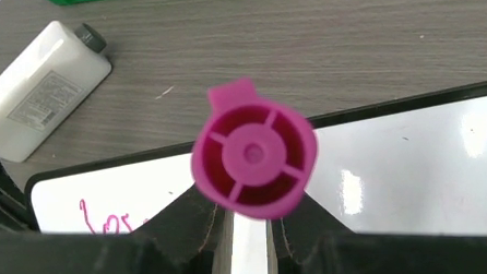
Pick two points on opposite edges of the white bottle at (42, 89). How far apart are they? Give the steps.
Actual span ≈ 8.0 cm
Endpoints: (14, 61), (68, 114)
Span in pixels = √((68 − 14)² + (114 − 61)²) = 76 px
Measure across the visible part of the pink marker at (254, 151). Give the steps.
Actual span ≈ 1.9 cm
Endpoints: (238, 212), (268, 99)
Span in pixels = √((268 − 238)² + (212 − 99)²) = 117 px
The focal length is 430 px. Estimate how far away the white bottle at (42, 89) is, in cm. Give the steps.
Depth = focal length × actual span / span in pixels = 430 × 8.0 / 76 = 45.3 cm
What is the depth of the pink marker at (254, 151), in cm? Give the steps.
Depth = focal length × actual span / span in pixels = 430 × 1.9 / 117 = 7.0 cm
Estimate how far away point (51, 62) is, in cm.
44.8
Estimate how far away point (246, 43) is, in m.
0.423
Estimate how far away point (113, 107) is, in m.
0.474
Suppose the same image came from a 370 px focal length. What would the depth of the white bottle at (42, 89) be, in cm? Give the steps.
Depth = focal length × actual span / span in pixels = 370 × 8.0 / 76 = 38.9 cm
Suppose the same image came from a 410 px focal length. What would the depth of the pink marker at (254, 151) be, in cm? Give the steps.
Depth = focal length × actual span / span in pixels = 410 × 1.9 / 117 = 6.7 cm
